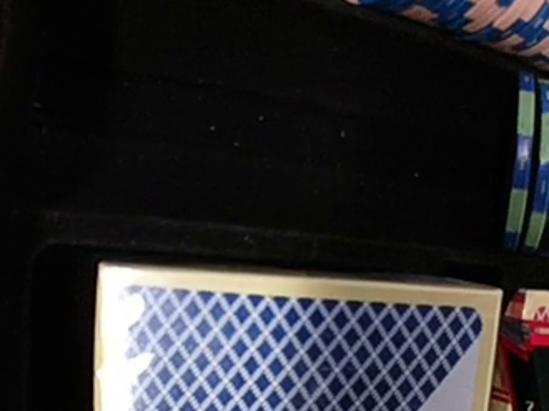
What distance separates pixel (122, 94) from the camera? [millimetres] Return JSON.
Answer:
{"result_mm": 89}
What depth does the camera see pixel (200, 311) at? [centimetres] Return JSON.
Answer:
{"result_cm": 8.3}
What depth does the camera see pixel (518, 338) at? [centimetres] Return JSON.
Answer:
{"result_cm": 11.0}
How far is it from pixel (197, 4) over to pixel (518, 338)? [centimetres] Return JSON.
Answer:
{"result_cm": 9.2}
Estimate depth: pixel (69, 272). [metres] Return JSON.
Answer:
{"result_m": 0.084}
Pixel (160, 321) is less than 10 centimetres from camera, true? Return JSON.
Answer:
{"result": true}
